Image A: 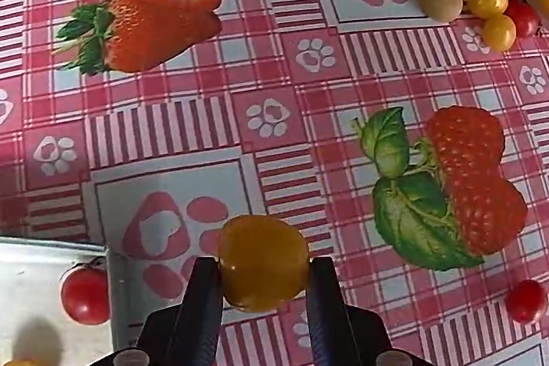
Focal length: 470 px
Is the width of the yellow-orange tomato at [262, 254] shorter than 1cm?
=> no
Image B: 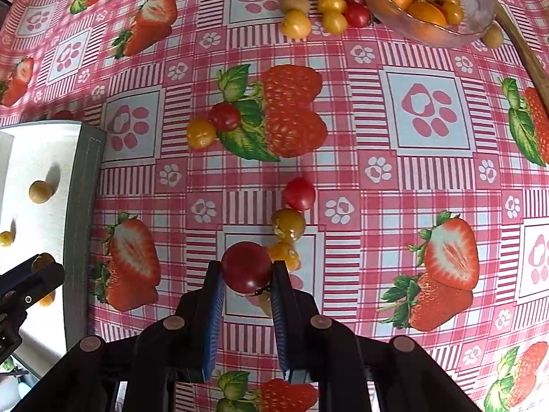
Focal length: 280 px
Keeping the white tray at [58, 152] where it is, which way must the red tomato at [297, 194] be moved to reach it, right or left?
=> left
